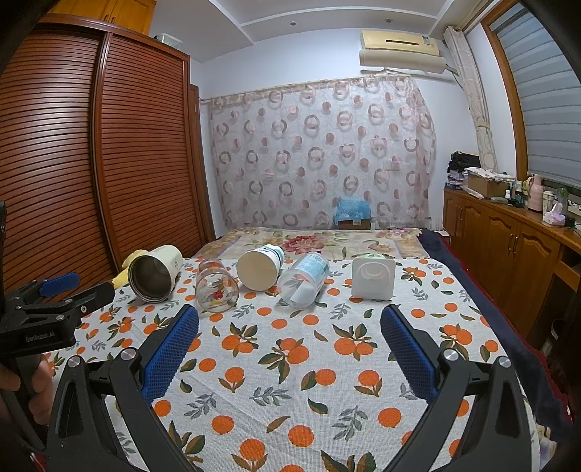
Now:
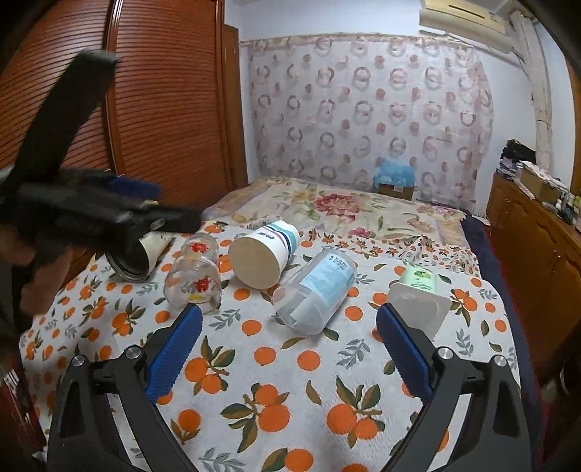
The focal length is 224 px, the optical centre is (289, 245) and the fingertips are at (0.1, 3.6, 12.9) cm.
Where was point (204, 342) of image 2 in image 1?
[231, 326]
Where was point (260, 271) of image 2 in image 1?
[263, 276]
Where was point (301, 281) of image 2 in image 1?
[295, 268]
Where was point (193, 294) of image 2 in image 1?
[212, 302]
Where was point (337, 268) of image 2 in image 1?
[315, 260]
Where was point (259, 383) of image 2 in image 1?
[281, 339]
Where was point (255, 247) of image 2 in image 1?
[258, 258]
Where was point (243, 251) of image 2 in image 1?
[249, 263]
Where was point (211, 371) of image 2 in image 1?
[243, 340]
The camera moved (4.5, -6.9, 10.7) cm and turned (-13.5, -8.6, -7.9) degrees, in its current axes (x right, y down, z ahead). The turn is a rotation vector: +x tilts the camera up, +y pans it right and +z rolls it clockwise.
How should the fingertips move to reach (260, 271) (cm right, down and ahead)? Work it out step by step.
In image 1: (263, 276)
Lens distortion: small
Corrected for the turn = (263, 276) rotated by (13.5, 8.6, 7.9) degrees = (296, 221)
Shift in y = 221 - 271 = -50 px
Pixels from centre = 221 - 245 = -24 px
Depth = (focal length * move down - pixels from centre * move ahead) / shift = (224 * (-6.9) - (-24) * 10.7) / (-50) = (-1545.6 - (-256.8)) / (-50) = -1288.8 / (-50) = 25.8 cm
Right of the camera = (x - centre x) * depth / focal length = (260 - 289) * 25.8 / 224 = -3.3 cm
Down from the camera = (y - centre y) * depth / focal length = (271 - 245) * 25.8 / 224 = 3.0 cm
From the fingertips = (right, down, depth) - fingertips = (-3.3, 3.0, 25.8) - (0.1, 3.6, 12.9) = (-3.4, -0.6, 12.9) cm
Between the fingers? no
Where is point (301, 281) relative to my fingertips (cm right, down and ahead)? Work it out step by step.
In image 1: (295, 268)
Lens distortion: small
Corrected for the turn = (295, 268) rotated by (13.5, 8.6, 7.9) degrees = (330, 218)
Shift in y = 218 - 281 = -63 px
Pixels from centre = 218 - 245 = -27 px
Depth = (focal length * move down - pixels from centre * move ahead) / shift = (224 * (-6.9) - (-27) * 10.7) / (-63) = (-1545.6 - (-288.9)) / (-63) = -1256.7 / (-63) = 19.9 cm
Right of the camera = (x - centre x) * depth / focal length = (301 - 289) * 19.9 / 224 = 1.1 cm
Down from the camera = (y - centre y) * depth / focal length = (281 - 245) * 19.9 / 224 = 3.2 cm
From the fingertips = (right, down, depth) - fingertips = (1.1, 3.2, 19.9) - (0.1, 3.6, 12.9) = (1.0, -0.4, 7.0) cm
Between the fingers? no
